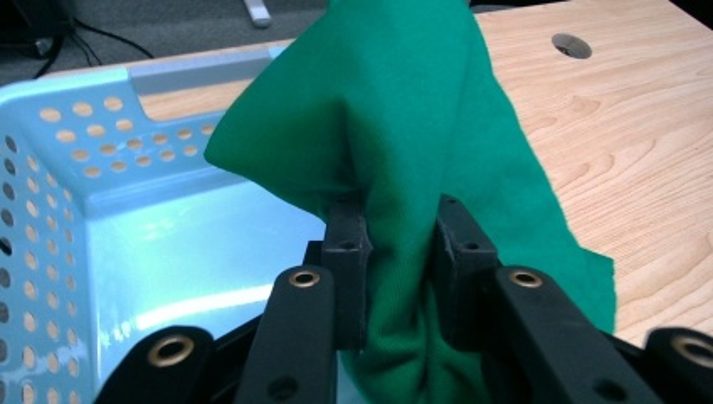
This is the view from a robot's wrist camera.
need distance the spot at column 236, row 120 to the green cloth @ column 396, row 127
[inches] From the spot at column 236, row 120 to the green cloth @ column 396, row 127 it is 2.3 inches.
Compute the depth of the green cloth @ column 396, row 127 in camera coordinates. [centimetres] In this image, the depth of the green cloth @ column 396, row 127 is roughly 9.1 centimetres.
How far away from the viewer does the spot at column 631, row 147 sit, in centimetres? From where the picture was taken, the spot at column 631, row 147 is about 35.0 centimetres away.
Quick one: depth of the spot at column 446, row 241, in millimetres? The spot at column 446, row 241 appears at a camera distance of 83 millimetres.
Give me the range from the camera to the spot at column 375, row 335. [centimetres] From the viewpoint of this photo, the spot at column 375, row 335 is 8.6 centimetres away.
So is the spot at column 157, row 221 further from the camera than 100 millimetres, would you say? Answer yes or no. yes
